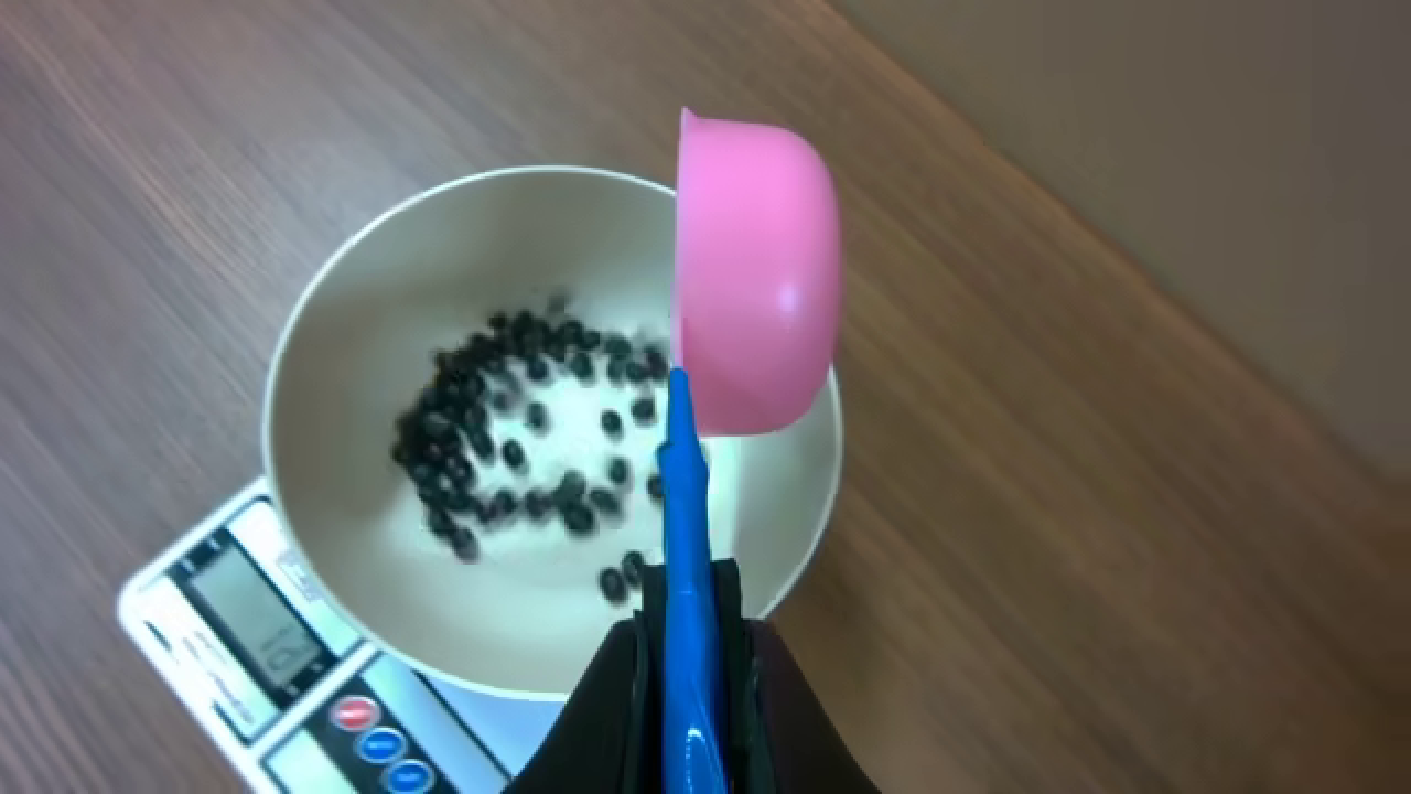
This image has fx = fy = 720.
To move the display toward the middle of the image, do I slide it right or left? right
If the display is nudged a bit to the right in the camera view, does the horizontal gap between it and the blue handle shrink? yes
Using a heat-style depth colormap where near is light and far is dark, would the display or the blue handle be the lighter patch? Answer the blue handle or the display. the blue handle
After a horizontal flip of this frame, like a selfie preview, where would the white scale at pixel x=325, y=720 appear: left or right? right
